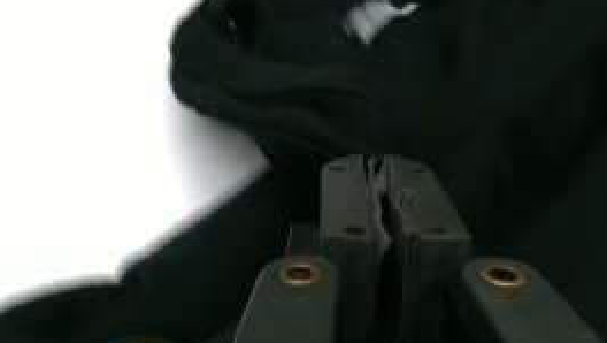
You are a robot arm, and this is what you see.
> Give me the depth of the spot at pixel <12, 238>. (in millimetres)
169 millimetres
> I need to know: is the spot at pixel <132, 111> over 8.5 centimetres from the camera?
yep
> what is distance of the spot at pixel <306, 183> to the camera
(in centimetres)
14.6 centimetres
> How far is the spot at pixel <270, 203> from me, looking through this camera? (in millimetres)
150 millimetres
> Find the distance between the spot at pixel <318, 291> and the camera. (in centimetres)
6.9 centimetres
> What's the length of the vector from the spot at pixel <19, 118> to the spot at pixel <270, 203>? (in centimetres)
11.5 centimetres
